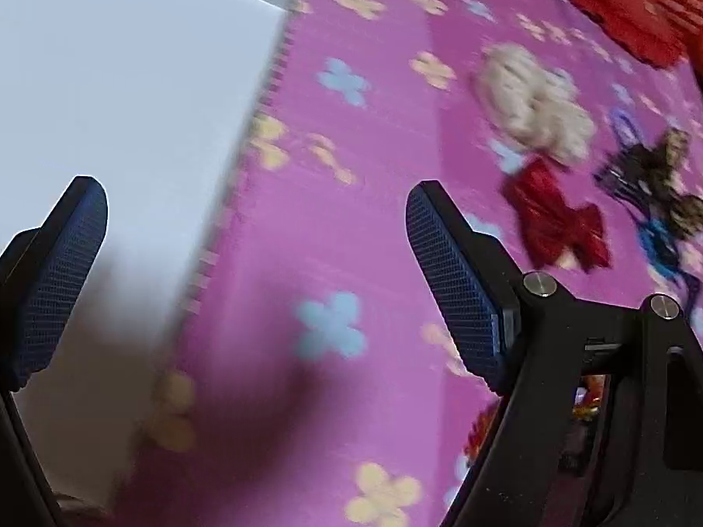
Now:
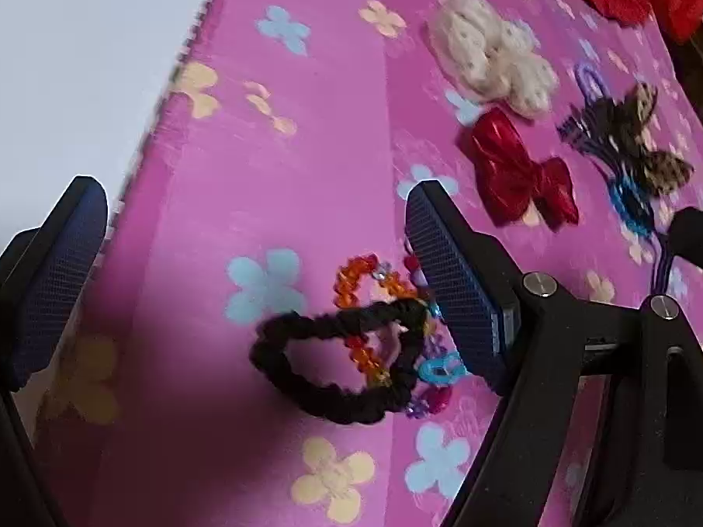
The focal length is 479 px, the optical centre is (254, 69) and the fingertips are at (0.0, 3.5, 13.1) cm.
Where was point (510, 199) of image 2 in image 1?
[549, 245]
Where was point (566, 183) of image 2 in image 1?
[599, 228]
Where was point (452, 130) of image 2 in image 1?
[497, 179]
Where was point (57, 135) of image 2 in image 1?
[131, 182]
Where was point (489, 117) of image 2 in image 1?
[531, 166]
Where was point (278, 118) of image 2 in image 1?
[340, 169]
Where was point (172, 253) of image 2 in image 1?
[246, 296]
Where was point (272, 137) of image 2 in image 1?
[336, 188]
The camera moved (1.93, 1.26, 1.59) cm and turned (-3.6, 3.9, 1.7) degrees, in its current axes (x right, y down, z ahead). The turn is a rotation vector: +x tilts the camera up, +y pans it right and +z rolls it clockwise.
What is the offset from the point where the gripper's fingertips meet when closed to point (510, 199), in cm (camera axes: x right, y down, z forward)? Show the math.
Same point in image 1: (549, 245)
Lens distortion: too large to triangulate
Depth by eye ≈ 25.3 cm
Right of the camera ≈ 15.5 cm
Down from the camera ≈ 7.9 cm
Offset = (right, down, depth) − fingertips = (15.5, 7.9, 25.3) − (0.0, 3.5, 13.1) = (15.5, 4.4, 12.2) cm
Would closing now pinch that exact spot? no
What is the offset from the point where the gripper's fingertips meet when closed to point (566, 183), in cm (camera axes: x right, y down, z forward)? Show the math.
Same point in image 1: (599, 228)
Lens distortion: too large to triangulate
Depth by eye ≈ 27.7 cm
Right of the camera ≈ 21.8 cm
Down from the camera ≈ 8.0 cm
Offset = (right, down, depth) − fingertips = (21.8, 8.0, 27.7) − (0.0, 3.5, 13.1) = (21.8, 4.5, 14.6) cm
Would closing now pinch that exact spot? no
